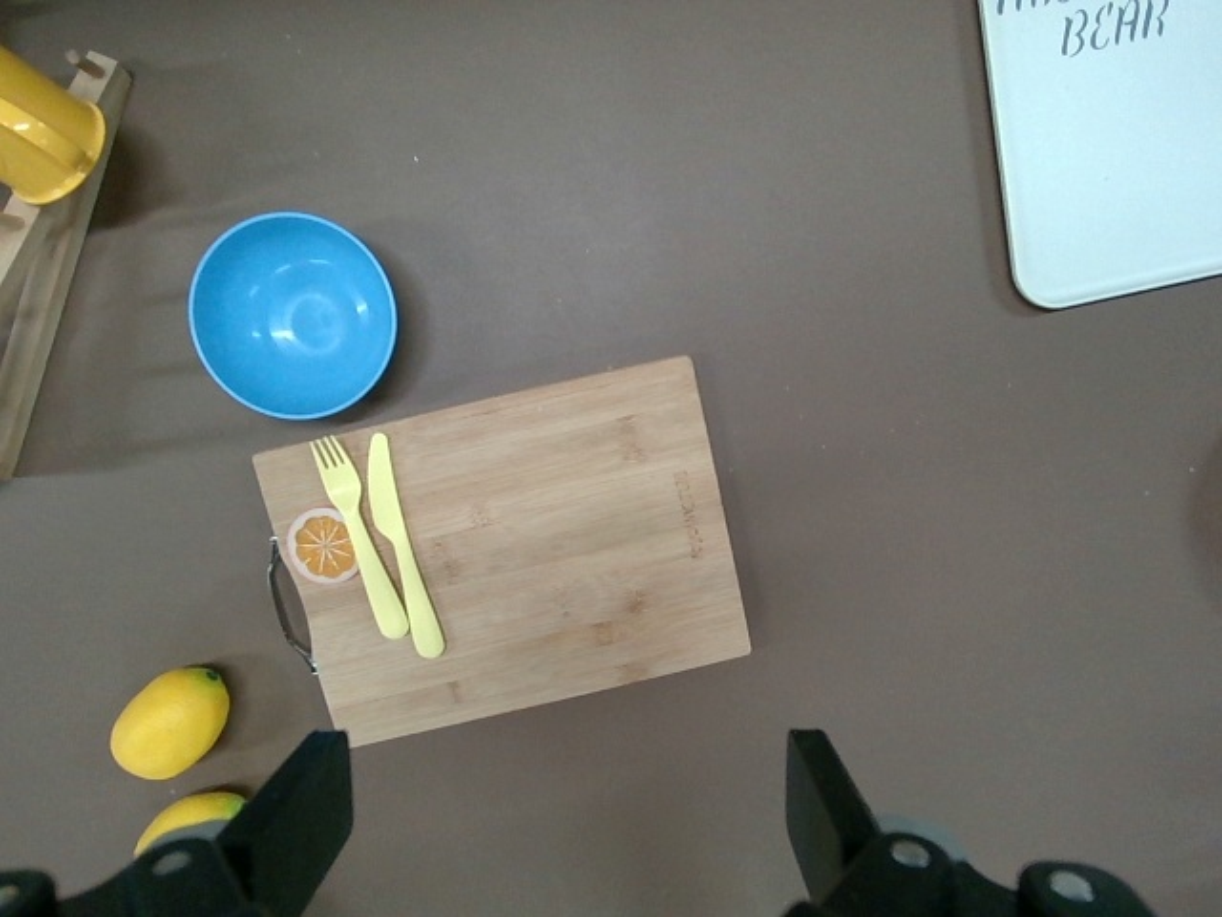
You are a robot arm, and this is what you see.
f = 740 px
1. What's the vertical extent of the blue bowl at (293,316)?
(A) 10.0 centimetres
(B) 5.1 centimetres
(B)
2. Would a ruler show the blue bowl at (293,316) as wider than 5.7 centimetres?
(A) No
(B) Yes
(B)
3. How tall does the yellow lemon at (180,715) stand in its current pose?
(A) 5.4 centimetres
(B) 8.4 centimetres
(A)
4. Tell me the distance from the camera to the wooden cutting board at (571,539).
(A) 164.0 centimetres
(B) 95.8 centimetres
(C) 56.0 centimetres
(C)
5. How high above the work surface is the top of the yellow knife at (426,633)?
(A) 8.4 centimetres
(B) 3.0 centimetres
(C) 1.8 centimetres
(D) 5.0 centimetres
(C)
